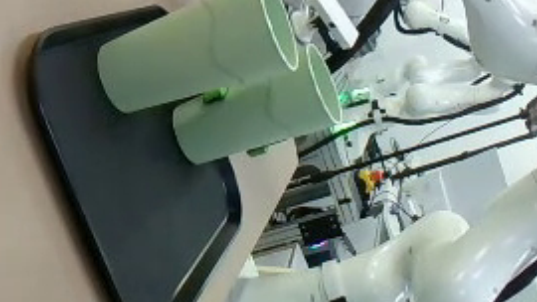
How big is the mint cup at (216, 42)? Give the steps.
Actual span ≈ 16.7 cm
Edges: (101, 84), (287, 18)
Span in pixels = √((287 - 101)² + (84 - 18)²) = 197 px
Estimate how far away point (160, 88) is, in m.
0.583
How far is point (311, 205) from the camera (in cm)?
257.2
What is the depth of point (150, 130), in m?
0.680
